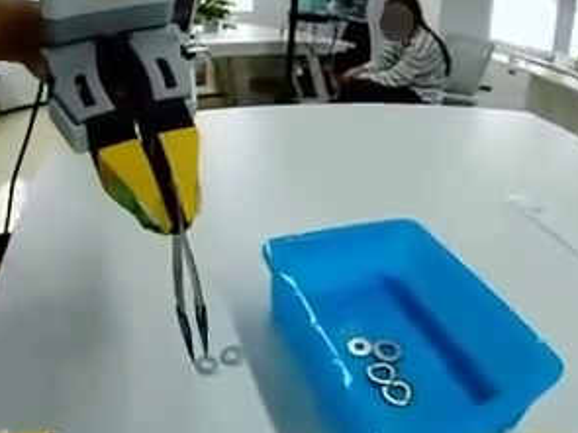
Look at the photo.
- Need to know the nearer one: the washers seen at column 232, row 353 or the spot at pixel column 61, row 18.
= spot at pixel column 61, row 18
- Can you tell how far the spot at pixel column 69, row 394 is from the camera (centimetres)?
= 20.8
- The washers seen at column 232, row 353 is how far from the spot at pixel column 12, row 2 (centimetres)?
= 29.6
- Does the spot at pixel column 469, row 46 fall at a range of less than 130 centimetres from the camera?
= Nope
